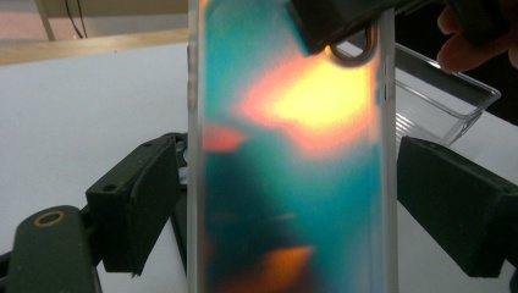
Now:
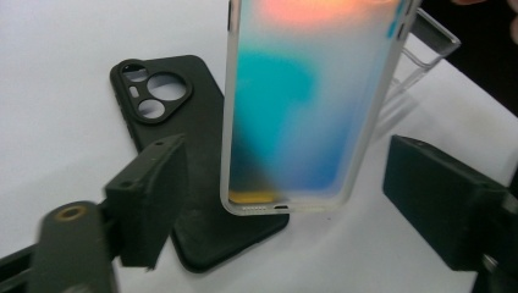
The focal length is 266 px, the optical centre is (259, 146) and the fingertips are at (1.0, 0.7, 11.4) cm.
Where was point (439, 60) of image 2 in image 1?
[480, 111]
